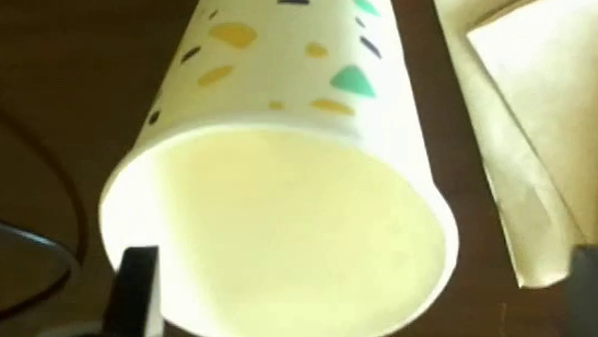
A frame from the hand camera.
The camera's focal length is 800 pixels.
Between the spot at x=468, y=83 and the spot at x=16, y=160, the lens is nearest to the spot at x=468, y=83.
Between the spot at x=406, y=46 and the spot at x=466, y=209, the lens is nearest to the spot at x=406, y=46.
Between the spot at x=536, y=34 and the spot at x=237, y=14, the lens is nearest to the spot at x=237, y=14.
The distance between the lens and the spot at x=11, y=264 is sixteen inches.
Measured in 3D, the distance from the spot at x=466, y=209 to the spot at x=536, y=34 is four inches.
